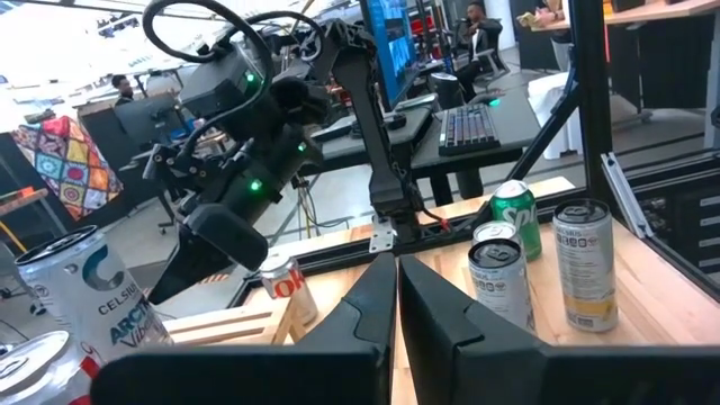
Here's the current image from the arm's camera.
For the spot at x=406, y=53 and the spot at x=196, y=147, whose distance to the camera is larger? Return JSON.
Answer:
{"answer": "spot at x=406, y=53"}
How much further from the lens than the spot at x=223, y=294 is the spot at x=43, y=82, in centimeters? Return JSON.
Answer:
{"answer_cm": 186.7}
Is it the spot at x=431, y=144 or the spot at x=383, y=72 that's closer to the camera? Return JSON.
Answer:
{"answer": "spot at x=383, y=72"}
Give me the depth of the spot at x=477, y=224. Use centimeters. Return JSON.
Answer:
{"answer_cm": 69.8}
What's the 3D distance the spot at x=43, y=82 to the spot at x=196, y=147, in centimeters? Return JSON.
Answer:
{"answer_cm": 585.2}
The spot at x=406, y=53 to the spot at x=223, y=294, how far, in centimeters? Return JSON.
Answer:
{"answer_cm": 211.8}
